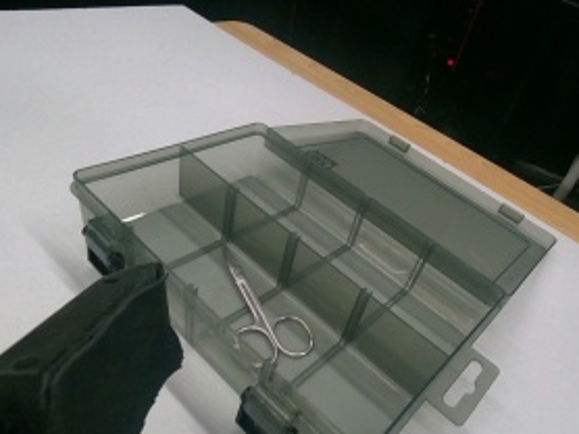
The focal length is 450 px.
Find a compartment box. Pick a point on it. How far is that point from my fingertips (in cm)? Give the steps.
Where the fingertips would meet: at (372, 285), depth ≈ 11.2 cm
Compartment box: at (350, 228), depth ≈ 29.5 cm
Ahead = object depth − fingertip depth = 29.5 − 11.2 = 18.3 cm
Right of the fingertips ≈ 0.1 cm
Down from the fingertips ≈ -2.3 cm
Total distance = √(ahead² + right² + down²) = √(18.3² + 0.1² + (-2.3)²) = 18.4 cm
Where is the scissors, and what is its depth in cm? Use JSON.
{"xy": [261, 328], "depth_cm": 23.1}
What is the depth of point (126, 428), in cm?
7.4
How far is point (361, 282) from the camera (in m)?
0.277
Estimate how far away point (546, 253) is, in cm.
35.3
